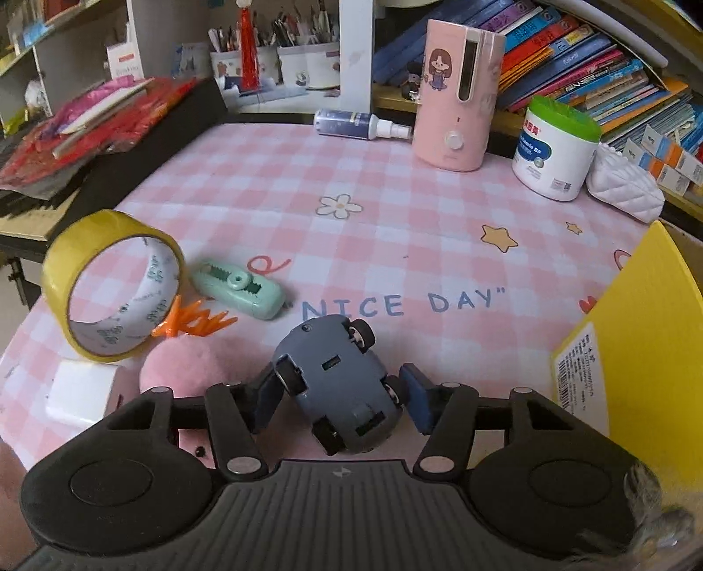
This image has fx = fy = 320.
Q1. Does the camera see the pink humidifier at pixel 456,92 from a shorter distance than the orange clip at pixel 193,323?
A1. no

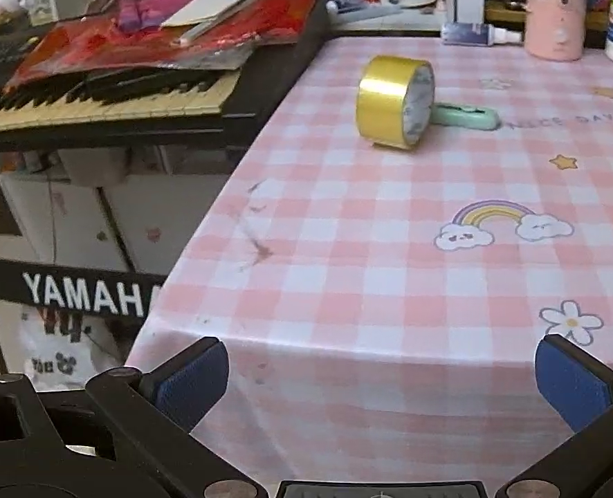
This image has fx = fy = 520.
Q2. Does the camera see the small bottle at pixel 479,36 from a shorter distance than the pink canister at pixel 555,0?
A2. no

